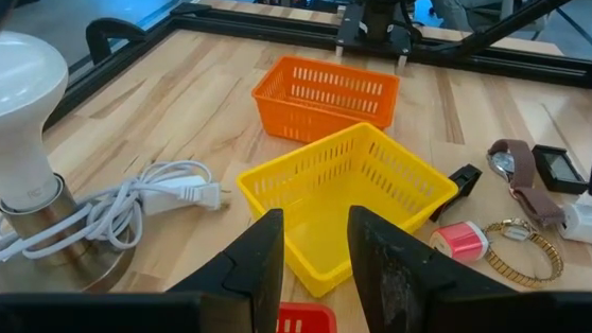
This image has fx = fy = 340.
Give me the range from the camera to the red tray located at [301, 328].

About 20.8 centimetres

The red tray located at [301, 328] from the pink block located at [464, 241], distance?

About 15.7 centimetres

how far away is the spot at [160, 220] from the camera in this shot

About 31.2 centimetres

Which is farther away in this picture, the brown strap located at [525, 181] or the pink block located at [464, 241]?

The brown strap

Can you tell how much farther the camera is from the orange tray located at [325, 99] than from the spot at [62, 303]?

About 42.9 centimetres

Looking at this photo, what's the depth of the spot at [511, 50]?

About 59.6 centimetres

